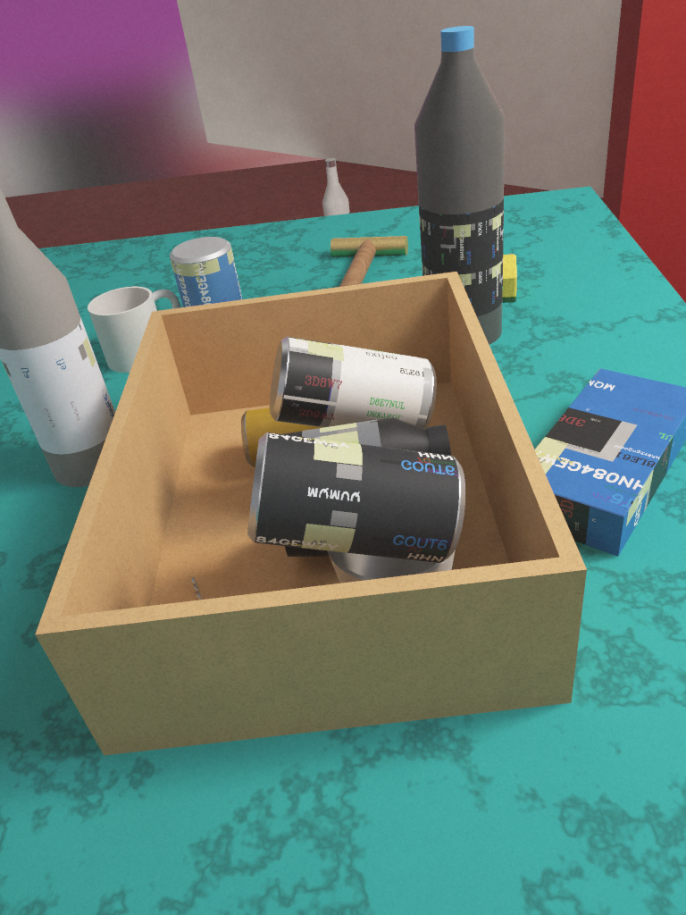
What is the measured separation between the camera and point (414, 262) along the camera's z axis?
1040 mm

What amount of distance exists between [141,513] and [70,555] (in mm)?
127

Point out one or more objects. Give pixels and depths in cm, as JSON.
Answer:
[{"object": "box", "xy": [613, 454], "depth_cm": 58.7}]

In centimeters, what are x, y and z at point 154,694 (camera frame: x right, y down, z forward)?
(-11.2, 14.1, 43.7)

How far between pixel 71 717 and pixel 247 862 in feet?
0.548

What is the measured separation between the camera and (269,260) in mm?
1109

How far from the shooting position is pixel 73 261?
47.48 inches

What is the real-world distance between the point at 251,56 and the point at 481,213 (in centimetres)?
488.0

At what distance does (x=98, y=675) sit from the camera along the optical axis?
424 mm

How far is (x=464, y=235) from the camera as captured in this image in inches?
29.41

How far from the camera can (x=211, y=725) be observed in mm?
459

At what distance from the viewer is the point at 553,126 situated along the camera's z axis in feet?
12.261

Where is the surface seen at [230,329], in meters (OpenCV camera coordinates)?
(-0.111, -0.126, 0.724)

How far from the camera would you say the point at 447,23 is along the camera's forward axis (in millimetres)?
3842

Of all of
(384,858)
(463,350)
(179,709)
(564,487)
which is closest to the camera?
(384,858)

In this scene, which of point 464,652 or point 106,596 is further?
point 106,596

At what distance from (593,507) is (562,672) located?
14.6 centimetres

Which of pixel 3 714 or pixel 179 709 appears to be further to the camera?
pixel 3 714
